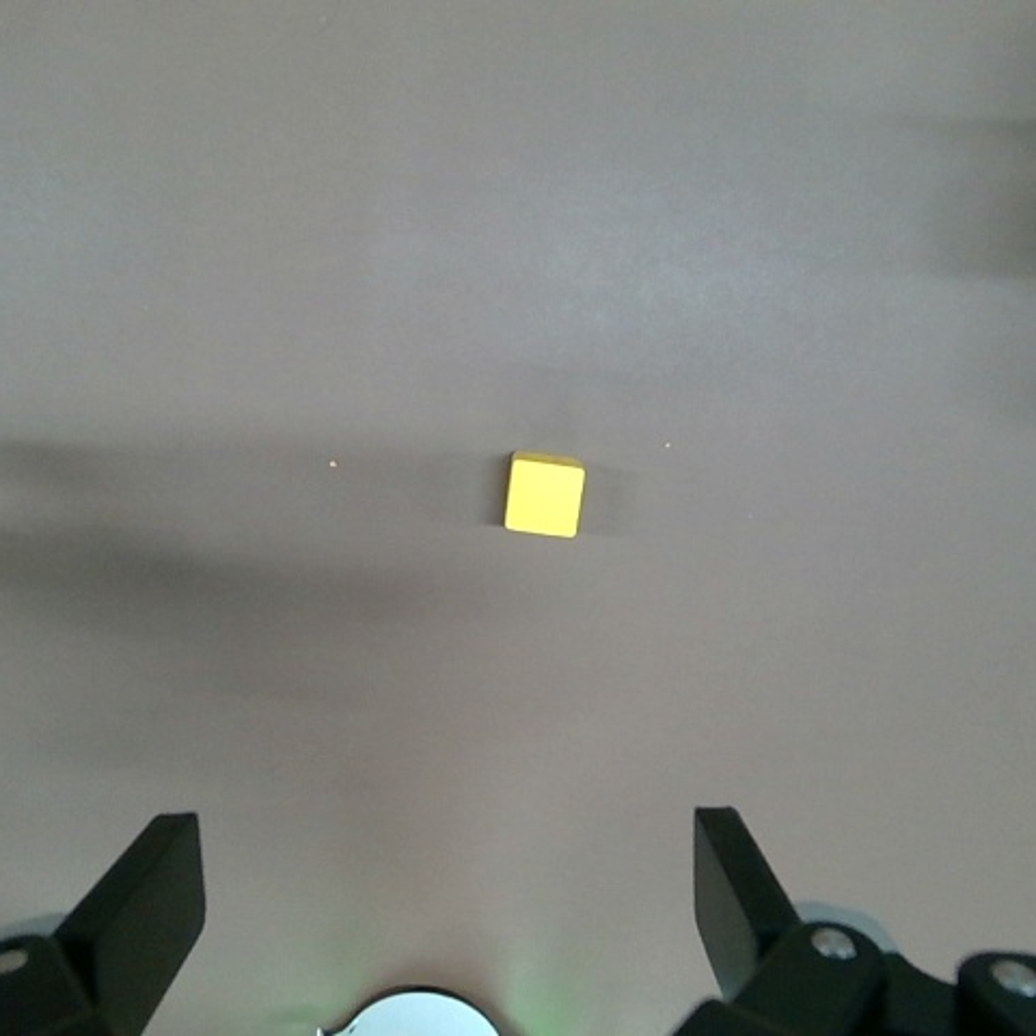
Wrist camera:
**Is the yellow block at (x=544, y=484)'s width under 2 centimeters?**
No.

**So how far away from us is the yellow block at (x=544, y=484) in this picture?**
About 56.4 centimeters.

